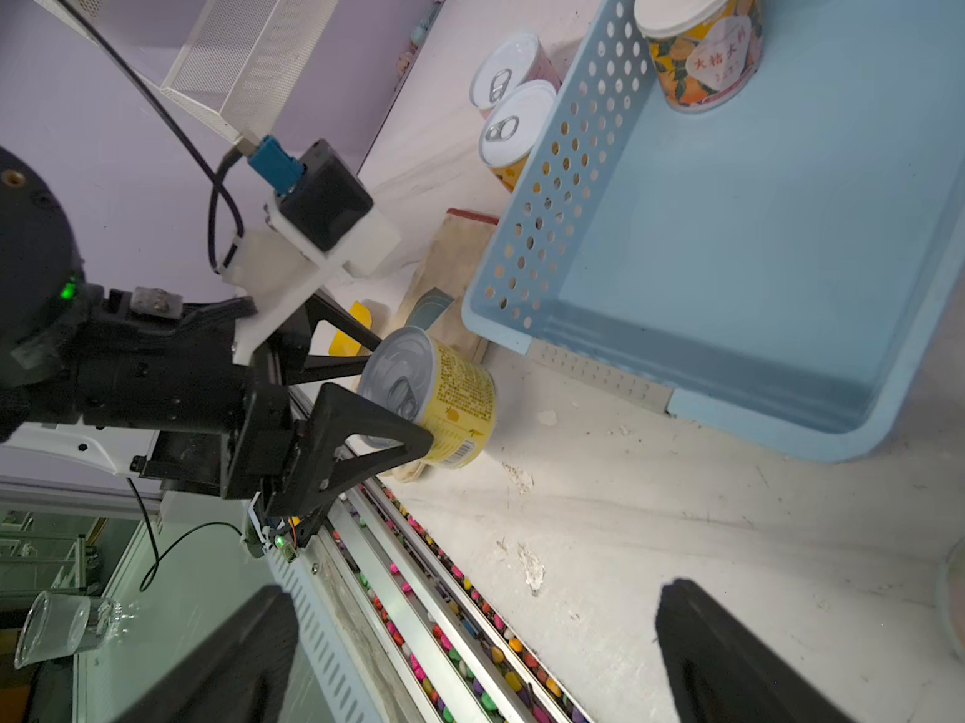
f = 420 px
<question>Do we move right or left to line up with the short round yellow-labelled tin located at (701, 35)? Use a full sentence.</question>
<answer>Measured against the claw, the short round yellow-labelled tin located at (701, 35) lies right.</answer>
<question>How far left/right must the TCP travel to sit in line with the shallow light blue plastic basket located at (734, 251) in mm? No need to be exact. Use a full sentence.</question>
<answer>The side offset from the fingertips to the shallow light blue plastic basket located at (734, 251) works out to 162 mm to the right.</answer>
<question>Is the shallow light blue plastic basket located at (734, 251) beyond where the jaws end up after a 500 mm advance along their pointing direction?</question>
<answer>no</answer>
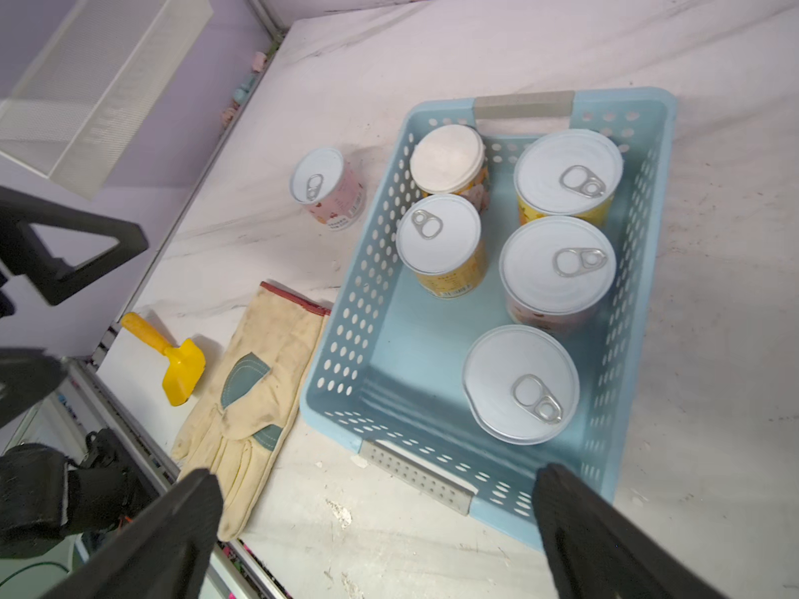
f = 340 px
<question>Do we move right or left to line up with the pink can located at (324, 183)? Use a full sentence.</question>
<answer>Measured against the claw, the pink can located at (324, 183) lies left.</answer>
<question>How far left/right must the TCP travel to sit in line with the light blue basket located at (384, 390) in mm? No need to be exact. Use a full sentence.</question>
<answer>The side offset from the fingertips to the light blue basket located at (384, 390) works out to 9 mm to the right.</answer>
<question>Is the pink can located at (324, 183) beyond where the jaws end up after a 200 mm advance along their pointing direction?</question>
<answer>yes</answer>
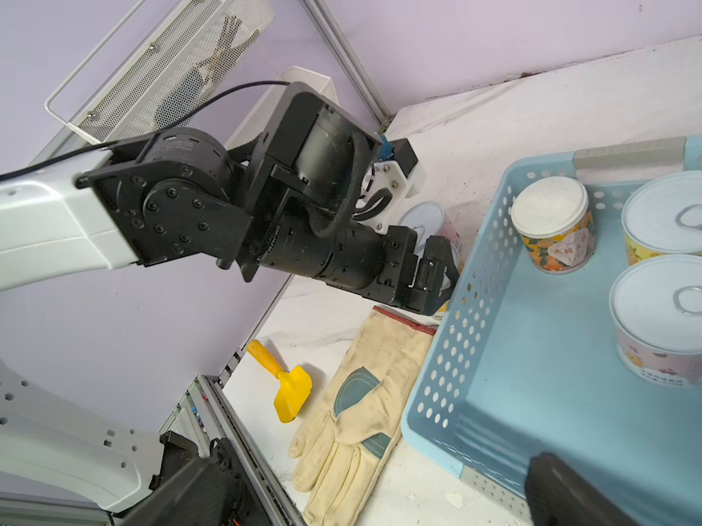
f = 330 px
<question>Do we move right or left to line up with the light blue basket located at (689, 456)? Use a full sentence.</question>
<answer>Measured against the claw, the light blue basket located at (689, 456) lies right.</answer>
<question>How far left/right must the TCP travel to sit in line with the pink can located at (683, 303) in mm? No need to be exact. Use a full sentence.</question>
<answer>The side offset from the fingertips to the pink can located at (683, 303) works out to 216 mm to the right.</answer>
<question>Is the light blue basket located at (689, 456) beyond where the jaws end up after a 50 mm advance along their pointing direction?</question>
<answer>yes</answer>
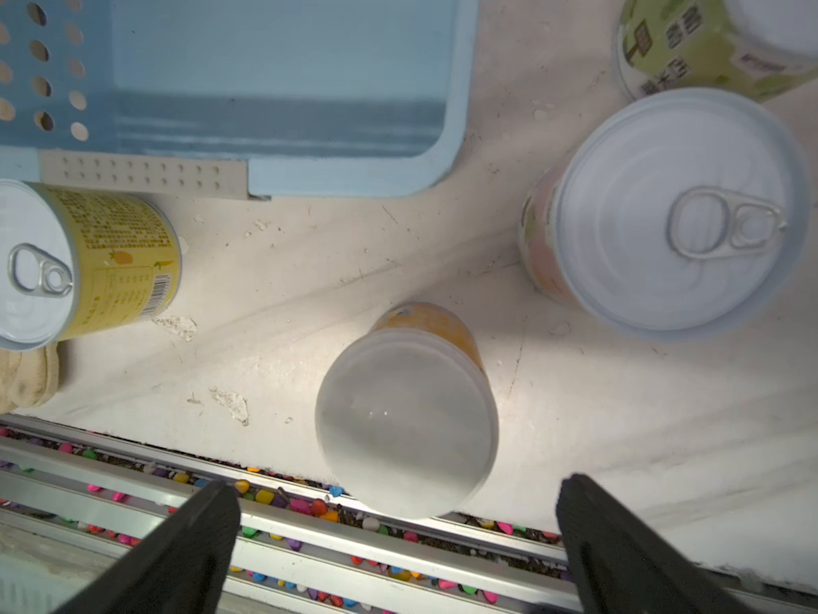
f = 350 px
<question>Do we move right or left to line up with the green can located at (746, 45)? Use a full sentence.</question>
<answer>Measured against the claw, the green can located at (746, 45) lies right.</answer>
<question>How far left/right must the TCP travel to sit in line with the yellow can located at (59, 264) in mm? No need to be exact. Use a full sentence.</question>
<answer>The side offset from the fingertips to the yellow can located at (59, 264) works out to 150 mm to the left.</answer>
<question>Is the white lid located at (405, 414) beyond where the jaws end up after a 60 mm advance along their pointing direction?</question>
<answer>no</answer>
